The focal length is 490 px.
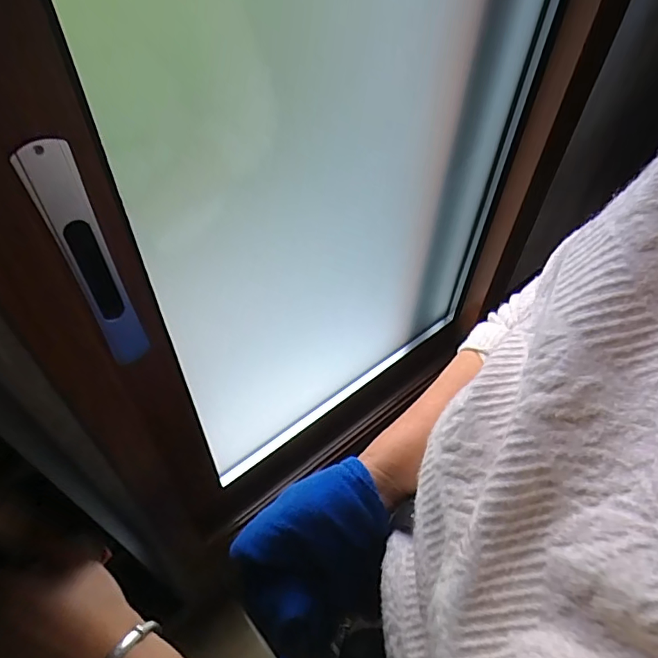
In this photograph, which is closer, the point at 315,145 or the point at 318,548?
the point at 318,548

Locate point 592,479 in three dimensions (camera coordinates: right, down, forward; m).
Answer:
(0.102, 0.058, 0.187)

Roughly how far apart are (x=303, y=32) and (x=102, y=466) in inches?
17.47

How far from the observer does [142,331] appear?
41.4 centimetres

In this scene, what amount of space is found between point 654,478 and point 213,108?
59.5 centimetres

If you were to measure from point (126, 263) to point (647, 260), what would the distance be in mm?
321

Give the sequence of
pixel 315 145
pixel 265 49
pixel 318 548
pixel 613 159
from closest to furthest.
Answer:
pixel 318 548 → pixel 265 49 → pixel 315 145 → pixel 613 159

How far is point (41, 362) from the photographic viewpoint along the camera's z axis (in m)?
0.309

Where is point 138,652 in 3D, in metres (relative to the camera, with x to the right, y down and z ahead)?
(-0.105, 0.178, 0.270)

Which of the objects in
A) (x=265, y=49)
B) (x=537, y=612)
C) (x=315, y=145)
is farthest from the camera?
(x=315, y=145)

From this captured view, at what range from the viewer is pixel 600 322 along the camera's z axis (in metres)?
0.194

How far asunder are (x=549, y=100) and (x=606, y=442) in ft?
2.239

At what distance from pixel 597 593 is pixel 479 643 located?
0.175ft

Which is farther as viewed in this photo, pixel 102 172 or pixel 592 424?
pixel 102 172

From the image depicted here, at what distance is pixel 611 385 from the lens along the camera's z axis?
0.190 meters

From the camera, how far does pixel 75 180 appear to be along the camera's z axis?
300mm

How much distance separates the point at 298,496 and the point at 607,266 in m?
0.283

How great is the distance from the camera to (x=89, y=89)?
0.597 metres

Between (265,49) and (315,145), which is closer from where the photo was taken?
(265,49)

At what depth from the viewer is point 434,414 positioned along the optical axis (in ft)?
1.284

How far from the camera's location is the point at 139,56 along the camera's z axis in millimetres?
559

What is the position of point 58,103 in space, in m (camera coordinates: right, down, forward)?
(-0.146, -0.122, 0.270)

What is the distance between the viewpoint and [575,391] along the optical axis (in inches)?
7.62
